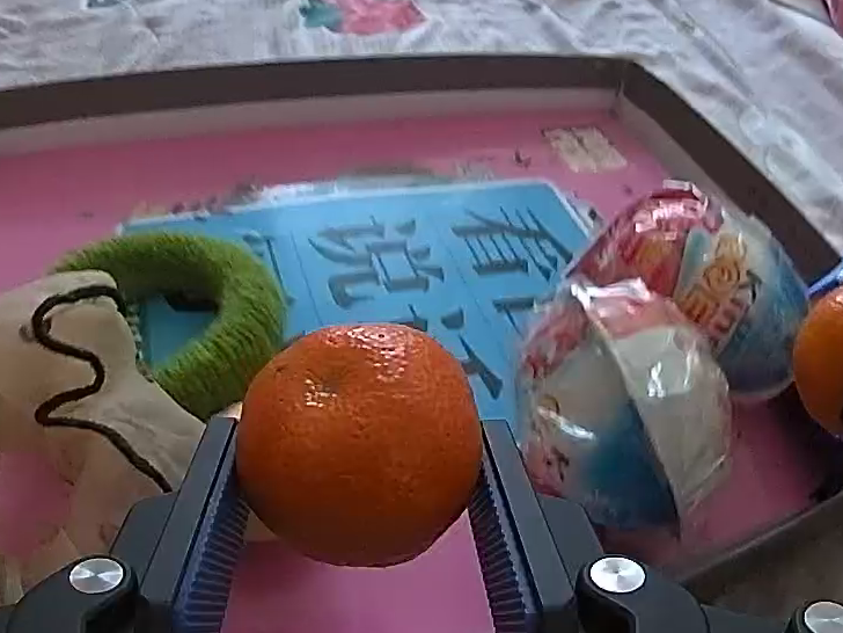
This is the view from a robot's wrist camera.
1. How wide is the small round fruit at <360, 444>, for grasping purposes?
3.7 centimetres.
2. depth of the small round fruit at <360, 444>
9.7 centimetres.
